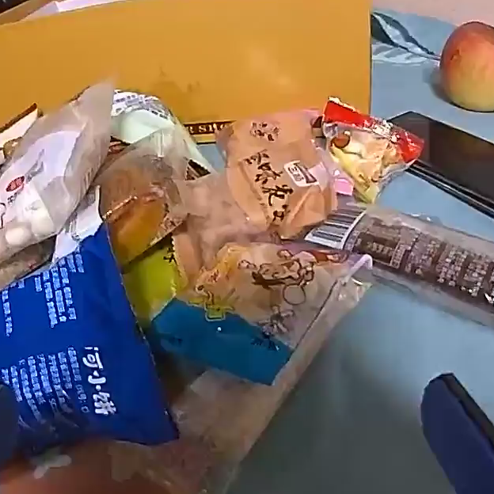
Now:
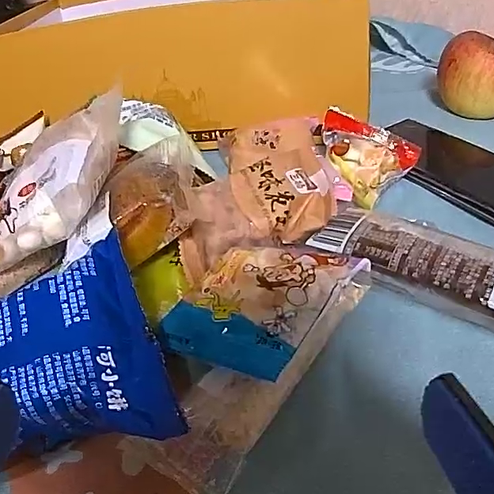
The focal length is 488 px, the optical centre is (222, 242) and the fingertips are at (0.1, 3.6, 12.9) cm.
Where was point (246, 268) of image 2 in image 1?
[241, 265]
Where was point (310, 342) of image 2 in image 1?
[308, 343]
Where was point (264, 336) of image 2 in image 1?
[259, 337]
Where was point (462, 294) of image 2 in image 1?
[468, 292]
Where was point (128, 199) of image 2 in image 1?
[119, 193]
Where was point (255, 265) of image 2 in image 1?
[251, 262]
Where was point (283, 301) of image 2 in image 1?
[280, 299]
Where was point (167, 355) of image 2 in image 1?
[158, 357]
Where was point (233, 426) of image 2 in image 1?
[227, 431]
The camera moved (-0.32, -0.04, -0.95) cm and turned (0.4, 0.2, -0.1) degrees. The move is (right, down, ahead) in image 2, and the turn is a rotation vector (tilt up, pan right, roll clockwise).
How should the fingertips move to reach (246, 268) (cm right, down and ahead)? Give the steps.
Same point in image 1: (241, 265)
Lens distortion: small
Without the rotation = (241, 265) rotated by (-0.4, -0.2, 0.1) degrees = (239, 268)
Parallax in x = 239 − 246 = -7 px, too small to triangulate
Depth by eye ≈ 21.1 cm
Right of the camera = (x − centre x) × depth / focal length = (246 − 222) × 21.1 / 488 = 1.0 cm
Down from the camera = (y − centre y) × depth / focal length = (268 − 242) × 21.1 / 488 = 1.1 cm
Offset = (right, down, depth) − fingertips = (1.0, 1.1, 21.1) − (0.1, 3.6, 12.9) = (0.9, -2.5, 8.2) cm
Between the fingers? no
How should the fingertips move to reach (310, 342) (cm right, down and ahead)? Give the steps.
Same point in image 1: (308, 343)
Lens distortion: small
Without the rotation = (308, 343) rotated by (-0.4, -0.2, 0.1) degrees = (306, 347)
Parallax in y = 347 − 342 = 5 px, too small to triangulate
Depth by eye ≈ 18.8 cm
Right of the camera = (x − centre x) × depth / focal length = (310 − 222) × 18.8 / 488 = 3.4 cm
Down from the camera = (y − centre y) × depth / focal length = (342 − 242) × 18.8 / 488 = 3.9 cm
Offset = (right, down, depth) − fingertips = (3.4, 3.9, 18.8) − (0.1, 3.6, 12.9) = (3.3, 0.3, 5.9) cm
Between the fingers? no
